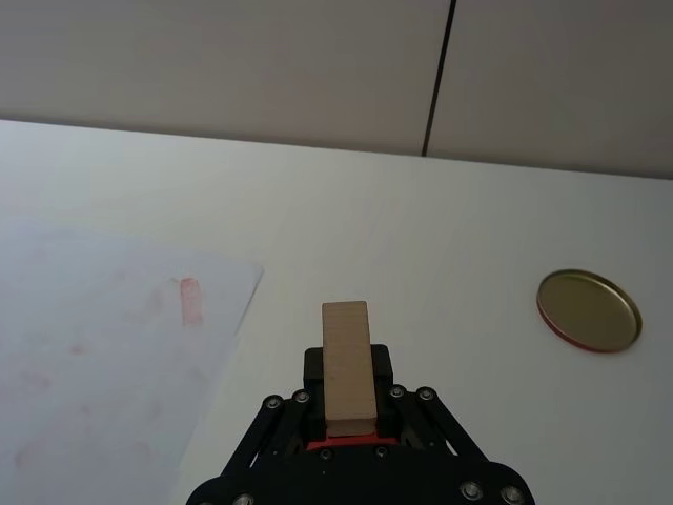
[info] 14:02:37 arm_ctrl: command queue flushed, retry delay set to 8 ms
Operator: Work out how far pixel (312, 155) is from the camera's viewpoint. (in inches) No need to be exact.
Robot: It's about 15 inches away.
Operator: Pixel (388, 384) is it farther from camera than the round lid at (589, 309)?
Robot: no
Operator: Is pixel (237, 43) less than 17 inches from the camera?
Robot: yes
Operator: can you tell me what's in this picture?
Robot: a black gripper is over a white surface with a wooden block between its fingers, a stained sheet of paper on the left and a shallow round gold-coloured lid on the right.
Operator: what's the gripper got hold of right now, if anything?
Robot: a wooden block
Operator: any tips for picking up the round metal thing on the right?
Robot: grip it gently by the rim
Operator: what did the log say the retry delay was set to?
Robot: 8 ms
